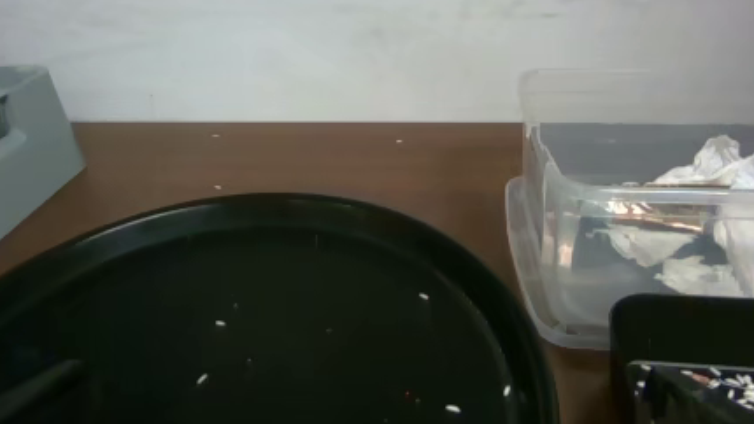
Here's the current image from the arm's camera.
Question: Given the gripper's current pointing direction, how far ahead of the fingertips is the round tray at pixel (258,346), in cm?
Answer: The round tray at pixel (258,346) is 19.5 centimeters ahead.

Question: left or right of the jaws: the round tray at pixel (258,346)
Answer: The round tray at pixel (258,346)? left.

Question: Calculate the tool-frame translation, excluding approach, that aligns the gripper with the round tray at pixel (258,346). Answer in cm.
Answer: The in-plane displacement from the gripper axis to the round tray at pixel (258,346) amounts to 6.4 centimeters left and 15.7 centimeters down.

